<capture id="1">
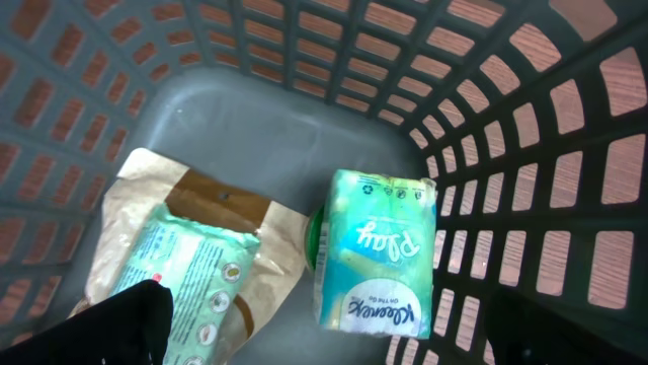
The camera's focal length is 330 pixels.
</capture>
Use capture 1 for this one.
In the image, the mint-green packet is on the left.
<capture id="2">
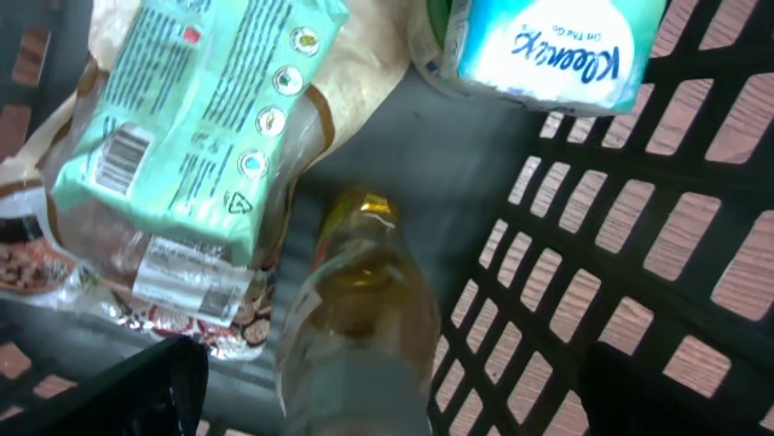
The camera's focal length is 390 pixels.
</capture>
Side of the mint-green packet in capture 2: left.
